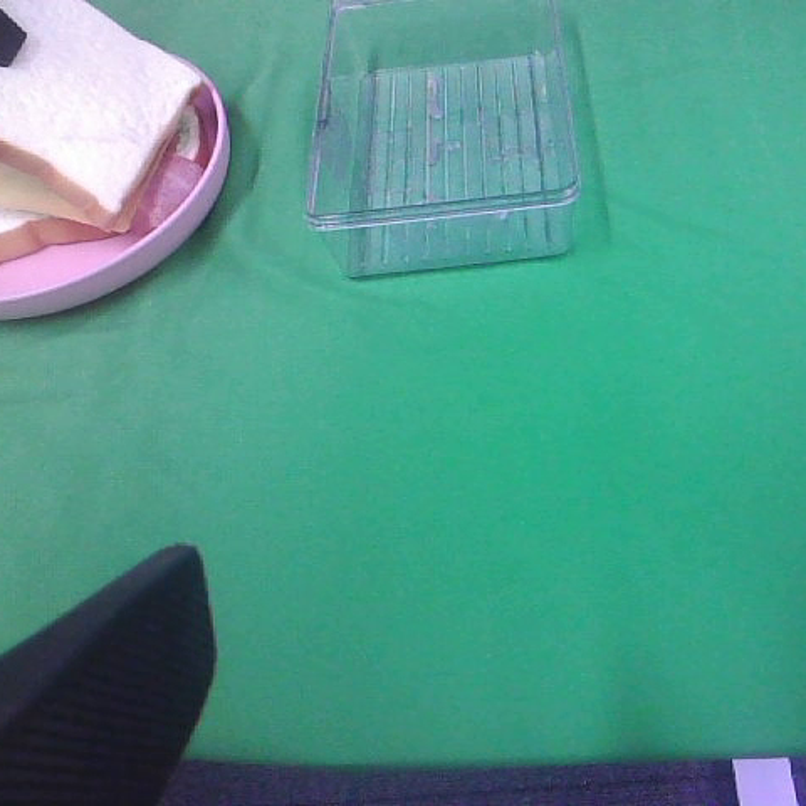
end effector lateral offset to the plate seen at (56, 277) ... Left by 23.6 cm
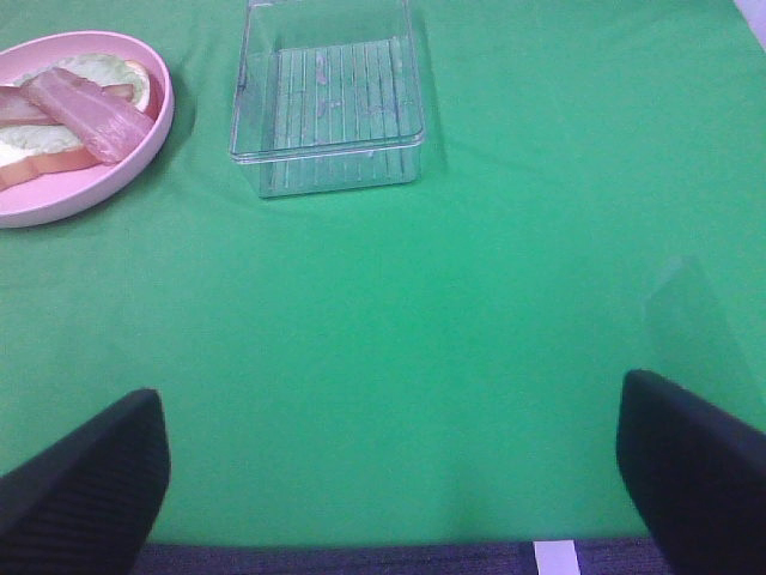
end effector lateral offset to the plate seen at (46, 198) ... Left by 24.2 cm
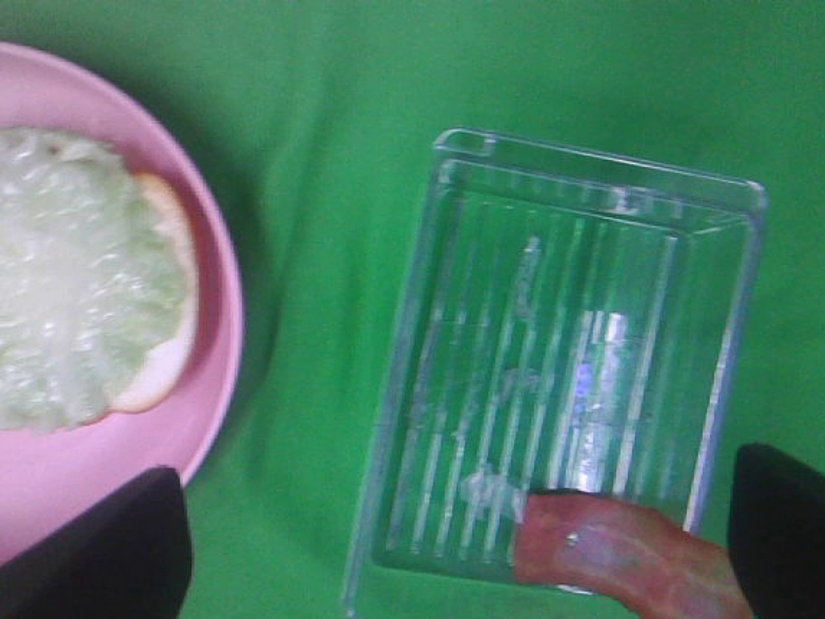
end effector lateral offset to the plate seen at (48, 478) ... Left by 16.4 cm
